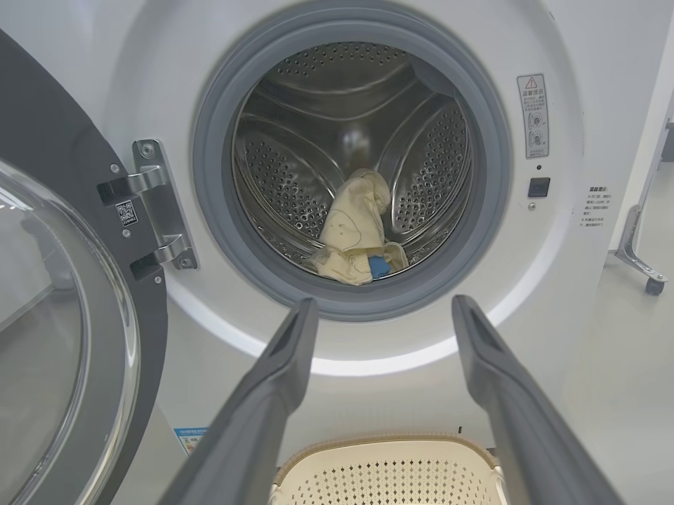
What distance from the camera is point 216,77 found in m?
0.314

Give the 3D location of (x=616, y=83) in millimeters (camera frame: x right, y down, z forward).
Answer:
(241, -149, 268)

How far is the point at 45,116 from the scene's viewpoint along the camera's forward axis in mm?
225

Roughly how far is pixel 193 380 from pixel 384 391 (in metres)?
0.244

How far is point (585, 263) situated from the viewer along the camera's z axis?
1.110ft

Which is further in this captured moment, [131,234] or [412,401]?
[412,401]

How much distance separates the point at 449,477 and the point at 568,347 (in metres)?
0.223

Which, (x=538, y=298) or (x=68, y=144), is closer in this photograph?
(x=68, y=144)

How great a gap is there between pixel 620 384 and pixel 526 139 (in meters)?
0.755

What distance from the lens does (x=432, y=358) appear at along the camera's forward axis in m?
0.412

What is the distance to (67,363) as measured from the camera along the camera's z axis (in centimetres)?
25.3

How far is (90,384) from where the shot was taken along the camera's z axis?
26.1 cm

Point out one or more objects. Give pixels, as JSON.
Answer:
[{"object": "washing machine door", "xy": [20, 294]}, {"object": "drum", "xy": [280, 189]}]

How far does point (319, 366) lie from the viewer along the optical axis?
1.412 ft

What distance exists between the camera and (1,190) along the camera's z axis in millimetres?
200

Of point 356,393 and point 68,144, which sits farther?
point 356,393

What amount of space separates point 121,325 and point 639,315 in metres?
1.300

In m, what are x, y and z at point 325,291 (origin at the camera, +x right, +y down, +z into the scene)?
(-0.012, 0.046, 0.407)
